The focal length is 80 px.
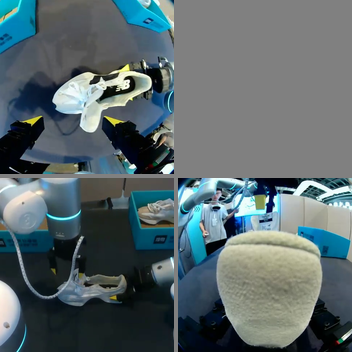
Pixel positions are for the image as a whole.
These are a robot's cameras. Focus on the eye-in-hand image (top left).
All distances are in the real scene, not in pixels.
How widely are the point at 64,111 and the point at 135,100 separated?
0.295 m

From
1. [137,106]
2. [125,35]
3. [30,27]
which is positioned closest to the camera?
[30,27]

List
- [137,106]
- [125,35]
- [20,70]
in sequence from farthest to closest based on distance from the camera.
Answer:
[137,106]
[125,35]
[20,70]

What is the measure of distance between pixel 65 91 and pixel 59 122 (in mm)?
143

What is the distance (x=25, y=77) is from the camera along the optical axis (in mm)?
237

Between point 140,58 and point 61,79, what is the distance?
0.346m

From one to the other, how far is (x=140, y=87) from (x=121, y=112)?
0.133 m

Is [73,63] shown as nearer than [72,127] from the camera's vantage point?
Yes

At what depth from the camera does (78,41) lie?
0.832 feet

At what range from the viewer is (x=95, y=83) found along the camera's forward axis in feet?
0.666

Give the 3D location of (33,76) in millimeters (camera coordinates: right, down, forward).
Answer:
(-181, -38, 241)

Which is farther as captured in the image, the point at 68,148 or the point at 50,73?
the point at 68,148

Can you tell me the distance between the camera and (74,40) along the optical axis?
0.822ft

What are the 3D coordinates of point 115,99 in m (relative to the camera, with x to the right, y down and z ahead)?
(0.079, 0.034, 0.215)

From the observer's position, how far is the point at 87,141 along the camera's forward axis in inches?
11.90

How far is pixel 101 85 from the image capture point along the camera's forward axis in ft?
0.644

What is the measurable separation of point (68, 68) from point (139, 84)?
0.782 ft

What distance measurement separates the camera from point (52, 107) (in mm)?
265

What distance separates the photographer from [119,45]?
27.9 cm

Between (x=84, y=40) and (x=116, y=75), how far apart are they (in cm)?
15.9

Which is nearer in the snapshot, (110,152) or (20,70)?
(20,70)

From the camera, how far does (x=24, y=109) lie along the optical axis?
24.8cm

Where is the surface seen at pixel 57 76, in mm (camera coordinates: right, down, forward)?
(-94, -35, 256)
